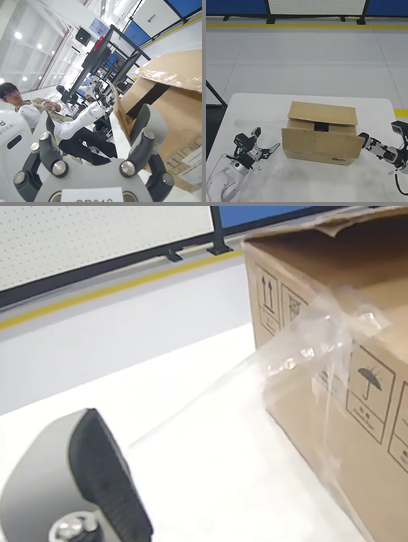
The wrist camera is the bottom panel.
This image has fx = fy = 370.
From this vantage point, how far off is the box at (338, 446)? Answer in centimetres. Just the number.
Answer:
22.9
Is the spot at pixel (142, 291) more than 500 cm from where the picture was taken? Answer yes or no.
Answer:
no
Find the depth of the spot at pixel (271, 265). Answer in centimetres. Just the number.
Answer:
24.9
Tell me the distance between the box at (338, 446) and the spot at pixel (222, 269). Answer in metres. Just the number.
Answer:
2.217
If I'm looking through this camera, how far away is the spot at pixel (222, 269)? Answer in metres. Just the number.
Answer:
2.338
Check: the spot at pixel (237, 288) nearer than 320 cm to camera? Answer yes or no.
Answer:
yes
